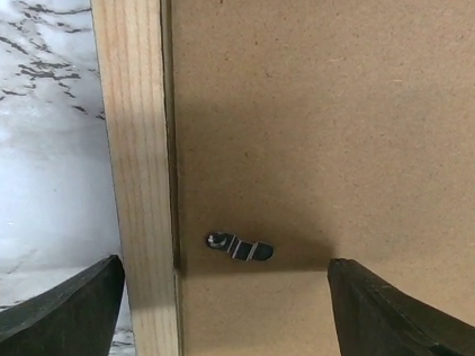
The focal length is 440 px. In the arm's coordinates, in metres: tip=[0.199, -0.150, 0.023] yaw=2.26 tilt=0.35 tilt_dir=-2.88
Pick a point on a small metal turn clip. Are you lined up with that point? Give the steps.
Small metal turn clip: pixel (226, 242)
Going straight down, the gripper lands at: (227, 257)
Offset right in the image ≈ 0.000 m
Offset up in the image ≈ 0.006 m
Image right, in the arm's axes = (cos(yaw), sin(yaw)) = (cos(2.26), sin(2.26)) = (-0.636, 0.772)
Image up, in the arm's axes = (-sin(yaw), cos(yaw)) = (-0.772, -0.636)
Move = offset right × image right + offset up × image up = 0.000 × (-0.636, 0.772) + 0.006 × (-0.772, -0.636) = (-0.005, -0.004) m
Goal = tip + move = (0.199, -0.150) + (-0.005, -0.004) = (0.194, -0.154) m
Distance to move = √((-0.005)² + (-0.004)²) = 0.006 m
Lined up (within 0.02 m)? 0.006 < 0.02, so yes
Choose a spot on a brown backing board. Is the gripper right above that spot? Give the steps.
Brown backing board: pixel (388, 101)
Going straight down, the gripper lands at: (227, 257)
Offset right in the image ≈ 0.050 m
Offset up in the image ≈ 0.053 m
Image right, in the arm's axes = (cos(yaw), sin(yaw)) = (cos(2.26), sin(2.26)) = (-0.636, 0.772)
Image up, in the arm's axes = (-sin(yaw), cos(yaw)) = (-0.772, -0.636)
Move = offset right × image right + offset up × image up = 0.050 × (-0.636, 0.772) + 0.053 × (-0.772, -0.636) = (-0.073, 0.005) m
Goal = tip + move = (0.199, -0.150) + (-0.073, 0.005) = (0.126, -0.145) m
Distance to move = √((-0.073)² + 0.005²) = 0.073 m
Lined up (within 0.02 m)? 0.073 ≥ 0.02, so no
